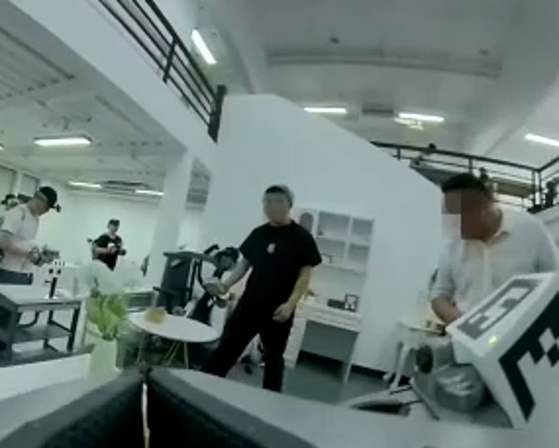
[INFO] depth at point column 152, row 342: 260.8 cm
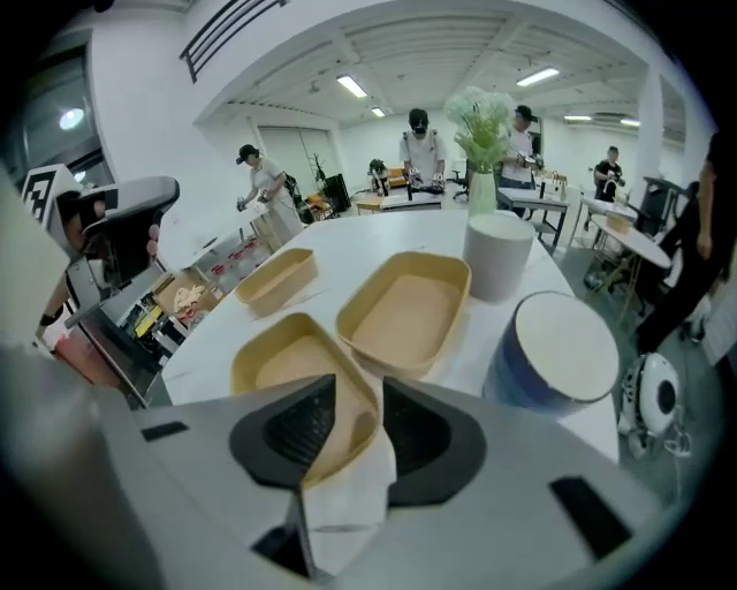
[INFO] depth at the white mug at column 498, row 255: 14.6 cm
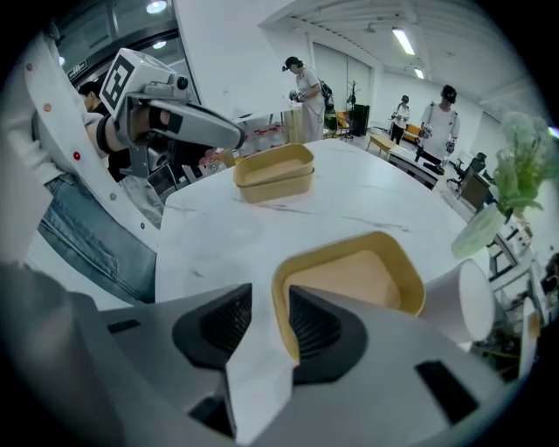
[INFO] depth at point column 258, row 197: 26.3 cm
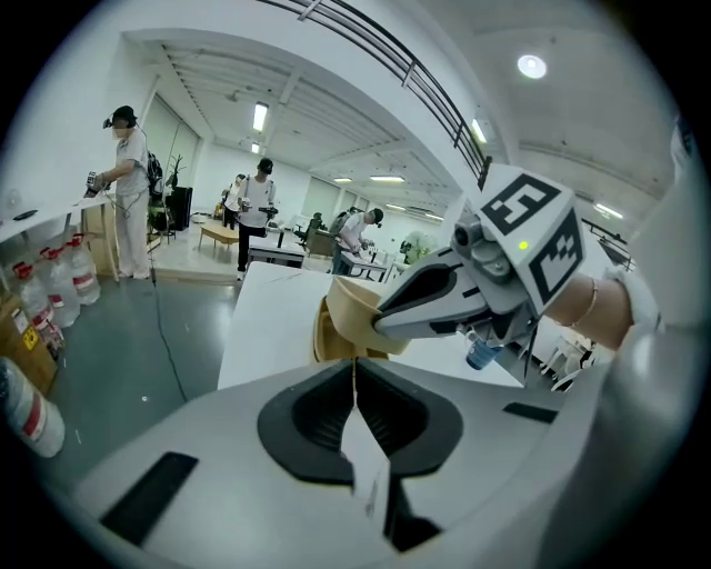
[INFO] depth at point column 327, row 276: 62.6 cm
